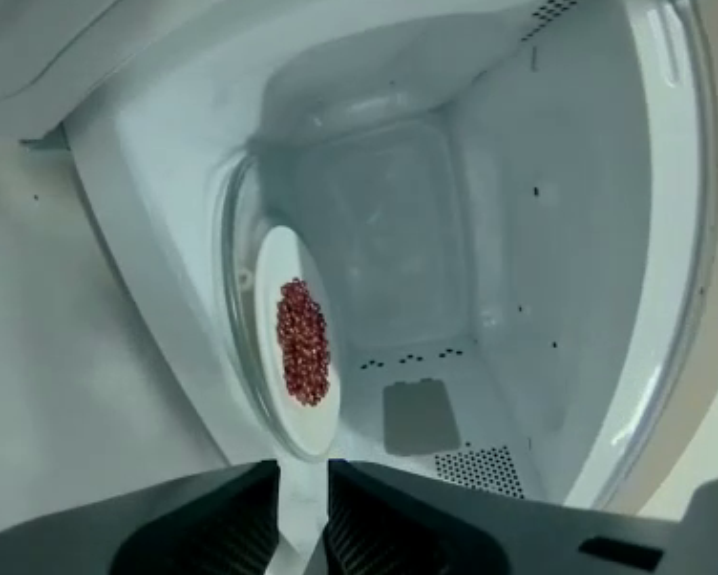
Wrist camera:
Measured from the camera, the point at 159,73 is 7.2 cm away.
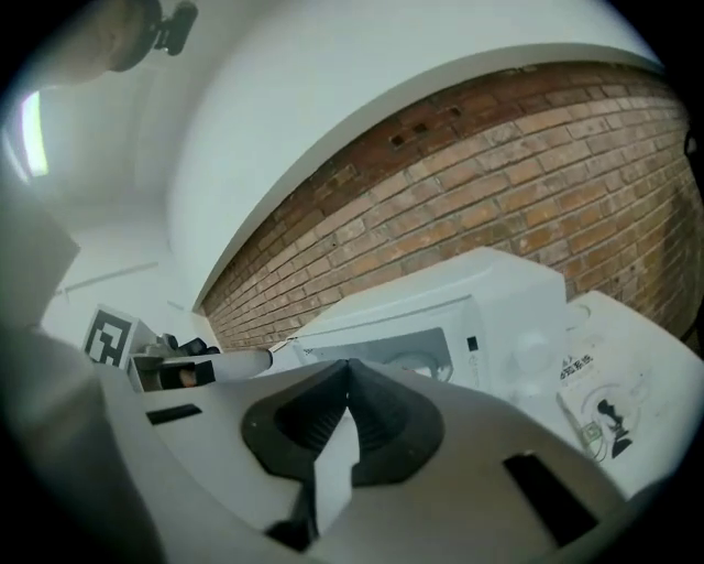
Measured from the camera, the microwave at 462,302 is 17.3 cm away.
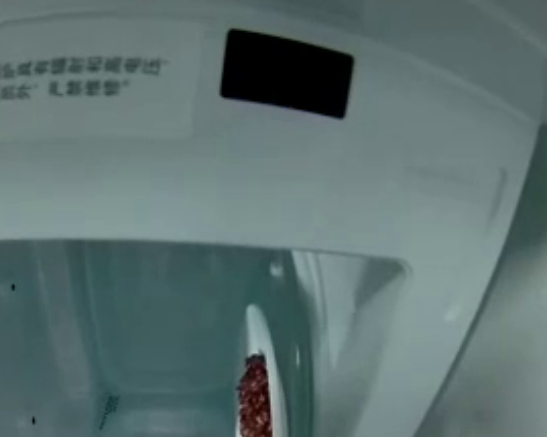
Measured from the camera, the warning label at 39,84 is 4.7 cm away.
